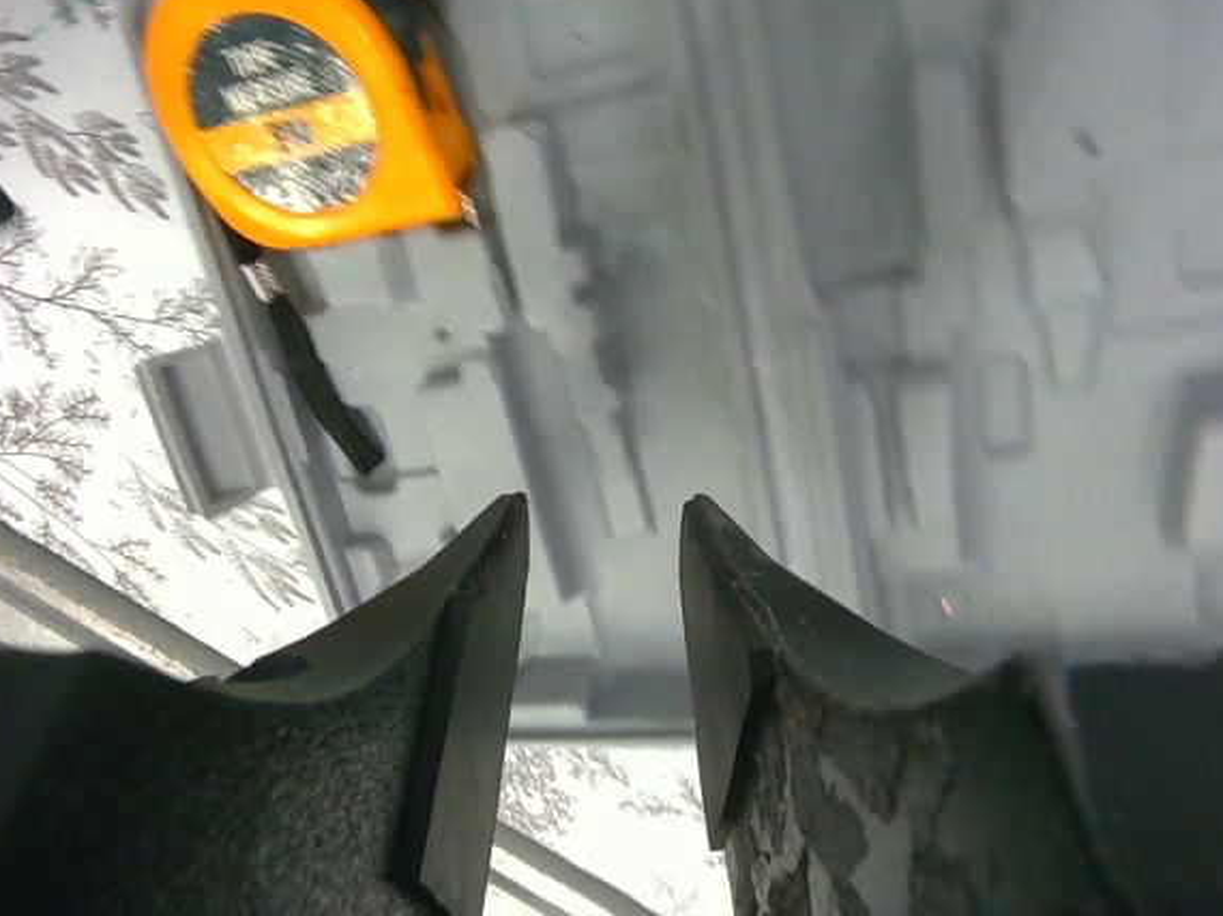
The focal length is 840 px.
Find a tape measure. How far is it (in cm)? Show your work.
Position in the image: (295, 69)
Opposite edges: (169, 135), (442, 60)
Size in the image = √((442 − 169)² + (135 − 60)²) = 283 px
Physical size ≈ 6.0 cm
Distance from the camera = focal length × physical size ÷ size in the image = 840 × 6.0 ÷ 283 = 17.8 cm
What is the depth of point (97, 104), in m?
0.21
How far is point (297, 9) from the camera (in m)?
0.16
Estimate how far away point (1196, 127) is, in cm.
14.3
